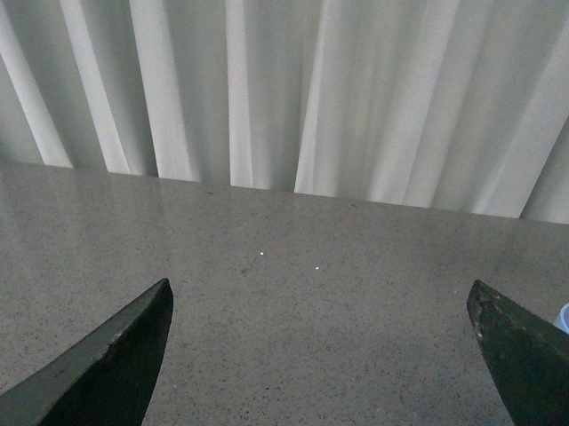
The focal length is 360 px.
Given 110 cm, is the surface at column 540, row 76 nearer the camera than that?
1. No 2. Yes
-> 2.
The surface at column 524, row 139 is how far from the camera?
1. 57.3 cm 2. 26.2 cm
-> 1.
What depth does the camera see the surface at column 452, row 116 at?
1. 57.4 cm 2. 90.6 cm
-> 1.
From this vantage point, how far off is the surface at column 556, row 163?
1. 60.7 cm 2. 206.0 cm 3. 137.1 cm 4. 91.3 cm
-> 1.
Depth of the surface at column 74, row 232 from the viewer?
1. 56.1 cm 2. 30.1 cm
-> 1.
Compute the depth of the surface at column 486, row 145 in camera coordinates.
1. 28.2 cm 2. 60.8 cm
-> 2.
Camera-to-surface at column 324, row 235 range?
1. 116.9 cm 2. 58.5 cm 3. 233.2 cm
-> 2.
